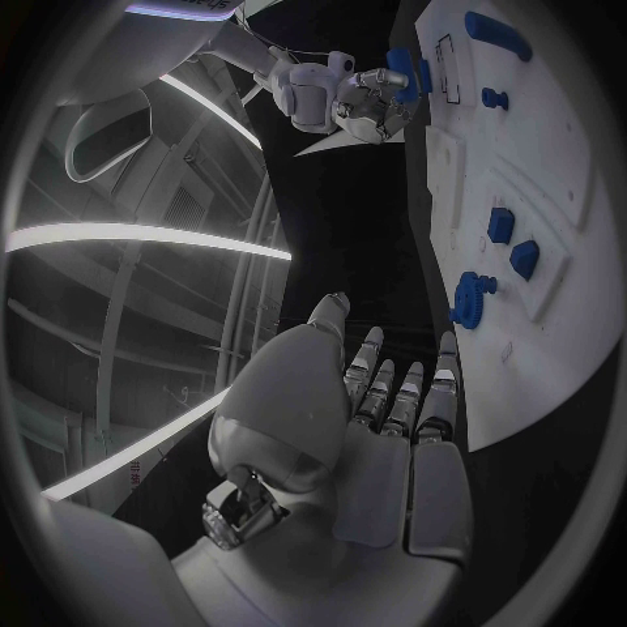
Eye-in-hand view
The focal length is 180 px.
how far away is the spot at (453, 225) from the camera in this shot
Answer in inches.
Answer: I'd estimate 7 in.
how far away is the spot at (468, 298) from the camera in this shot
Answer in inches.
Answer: I'd estimate 6 in.
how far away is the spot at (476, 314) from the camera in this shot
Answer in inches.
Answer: I'd estimate 6 in.
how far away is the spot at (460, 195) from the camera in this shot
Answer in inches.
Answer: I'd estimate 6 in.
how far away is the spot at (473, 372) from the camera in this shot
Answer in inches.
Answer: I'd estimate 6 in.
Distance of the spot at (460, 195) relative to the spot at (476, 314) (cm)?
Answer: They're about 12 cm apart.
